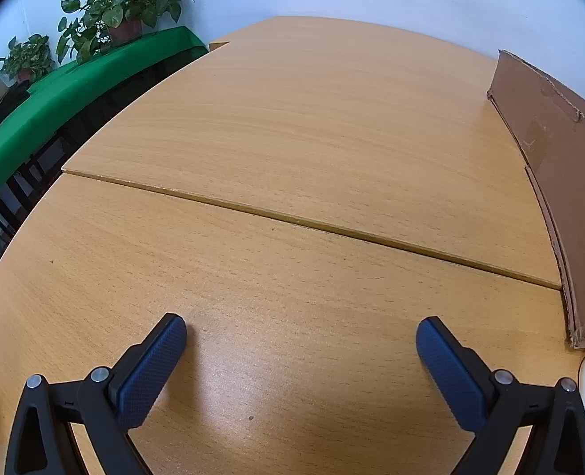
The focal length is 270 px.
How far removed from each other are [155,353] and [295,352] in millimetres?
60

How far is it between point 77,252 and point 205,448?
0.148 m

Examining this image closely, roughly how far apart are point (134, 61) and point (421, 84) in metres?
0.792

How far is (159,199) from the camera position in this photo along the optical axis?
6.70 inches

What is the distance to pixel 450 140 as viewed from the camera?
207 mm

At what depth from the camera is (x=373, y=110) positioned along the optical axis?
231mm

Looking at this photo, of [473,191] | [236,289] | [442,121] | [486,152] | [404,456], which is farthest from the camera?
[442,121]

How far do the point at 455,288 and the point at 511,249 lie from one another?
6.1cm

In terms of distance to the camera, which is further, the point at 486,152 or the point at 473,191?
the point at 486,152

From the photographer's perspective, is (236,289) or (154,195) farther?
(154,195)

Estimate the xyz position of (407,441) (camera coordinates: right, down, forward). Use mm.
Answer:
(48, 88, 85)

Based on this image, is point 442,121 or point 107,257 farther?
point 442,121

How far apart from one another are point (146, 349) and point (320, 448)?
7.9 cm

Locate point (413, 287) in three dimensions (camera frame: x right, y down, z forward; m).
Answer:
(0.062, 0.026, 0.129)

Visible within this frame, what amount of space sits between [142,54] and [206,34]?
0.253m

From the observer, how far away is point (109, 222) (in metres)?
0.160

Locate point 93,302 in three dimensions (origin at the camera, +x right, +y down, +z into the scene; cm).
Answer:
(-11.6, 3.8, 12.5)

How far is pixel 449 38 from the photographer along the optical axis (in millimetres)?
518

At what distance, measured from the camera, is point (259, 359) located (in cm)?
11.2

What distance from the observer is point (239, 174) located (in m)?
0.180

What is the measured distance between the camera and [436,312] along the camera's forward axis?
120 millimetres

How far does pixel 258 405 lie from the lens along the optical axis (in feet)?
0.326

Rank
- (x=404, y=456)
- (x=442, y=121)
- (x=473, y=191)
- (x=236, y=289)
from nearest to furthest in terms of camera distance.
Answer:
1. (x=404, y=456)
2. (x=236, y=289)
3. (x=473, y=191)
4. (x=442, y=121)
